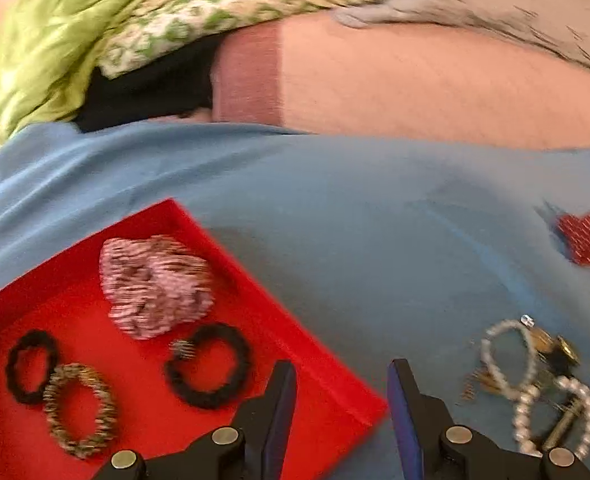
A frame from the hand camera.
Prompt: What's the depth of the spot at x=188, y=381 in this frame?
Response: It's roughly 18.8 centimetres from the lens.

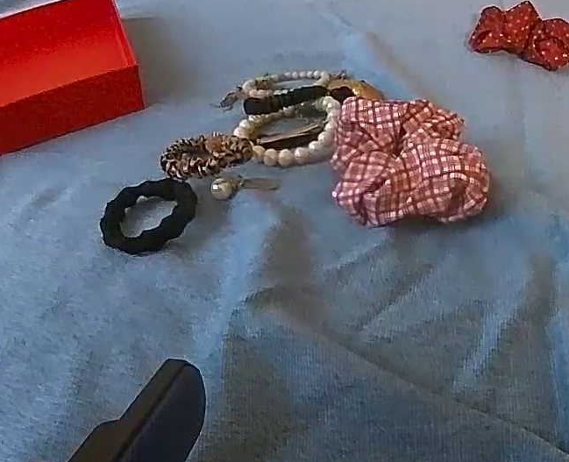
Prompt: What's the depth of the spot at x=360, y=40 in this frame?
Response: It's roughly 44.6 centimetres from the lens.

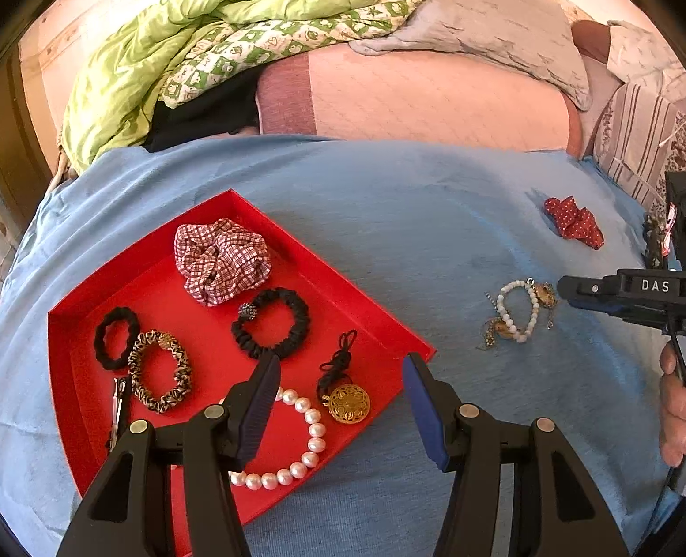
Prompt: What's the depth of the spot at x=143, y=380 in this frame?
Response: It's roughly 14.6 centimetres from the lens.

